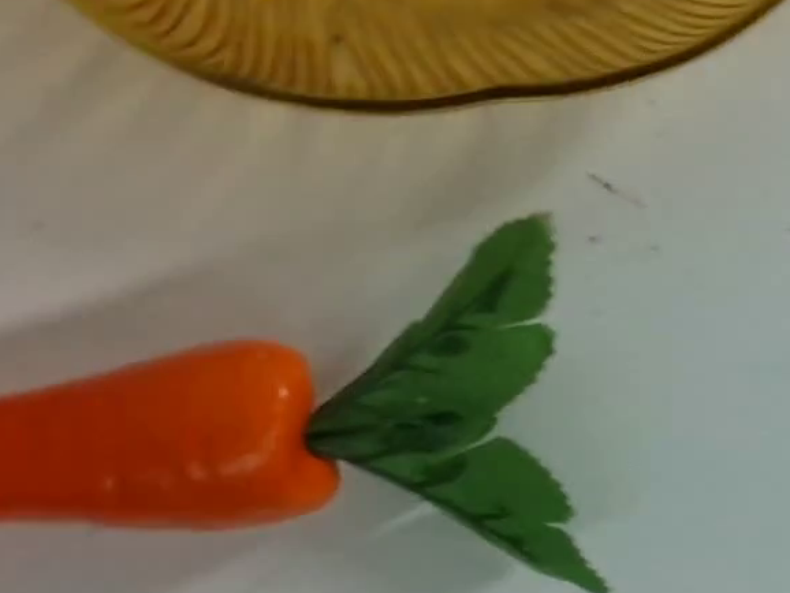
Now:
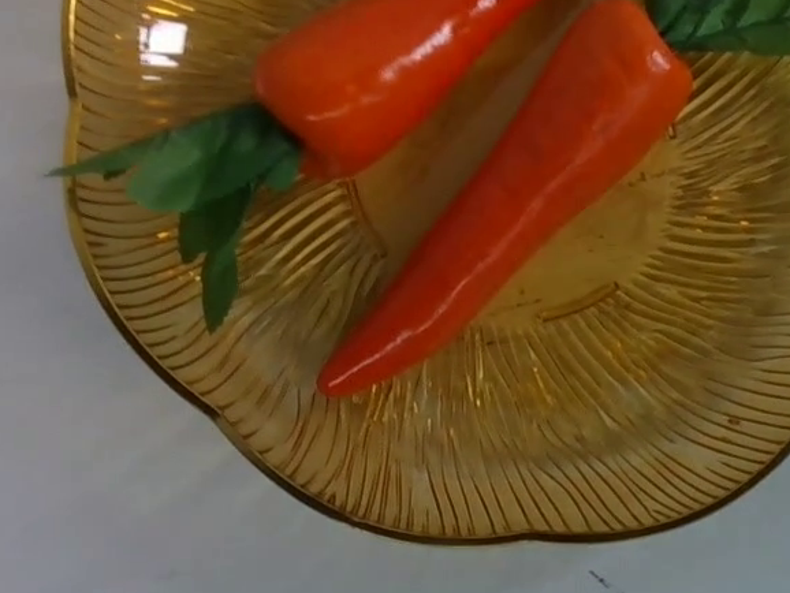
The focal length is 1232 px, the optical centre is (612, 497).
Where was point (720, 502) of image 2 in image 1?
[735, 25]
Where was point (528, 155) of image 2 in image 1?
out of view
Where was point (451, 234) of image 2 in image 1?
out of view
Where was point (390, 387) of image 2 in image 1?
out of view
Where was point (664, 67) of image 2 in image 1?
out of view
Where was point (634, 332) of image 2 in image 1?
out of view
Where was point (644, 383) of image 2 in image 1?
out of view
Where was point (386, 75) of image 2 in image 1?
out of view
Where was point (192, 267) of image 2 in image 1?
out of view
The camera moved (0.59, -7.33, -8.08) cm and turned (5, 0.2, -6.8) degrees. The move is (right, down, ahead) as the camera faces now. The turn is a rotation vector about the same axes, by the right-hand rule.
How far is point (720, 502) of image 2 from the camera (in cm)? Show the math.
Match in image 1: (735, 25)
Lens distortion: small
Without the rotation = (735, 25) rotated by (-5, -0.2, 6.8) degrees = (774, 161)
Shift in y = 161 - 502 = -341 px
Pixels from centre = 161 - 497 = -336 px
Depth = (focal length * move down - pixels from centre * move ahead) / shift = (1232 * (-7.33) - (-336) * (-8.08)) / (-341) = (-9030.56 - 2714.88) / (-341) = -11745.44 / (-341) = 34.4 cm
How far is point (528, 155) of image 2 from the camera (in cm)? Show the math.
Match in image 1: out of view, so can't triangulate
Depth by eye: about 34.7 cm
